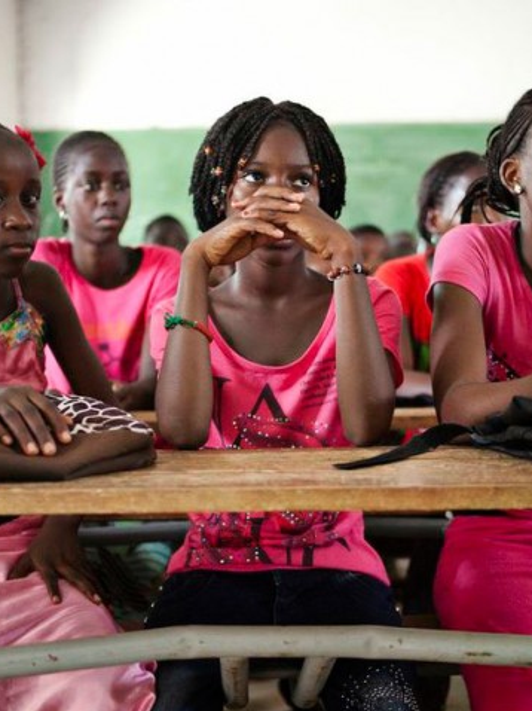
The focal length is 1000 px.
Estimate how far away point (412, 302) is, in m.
3.33
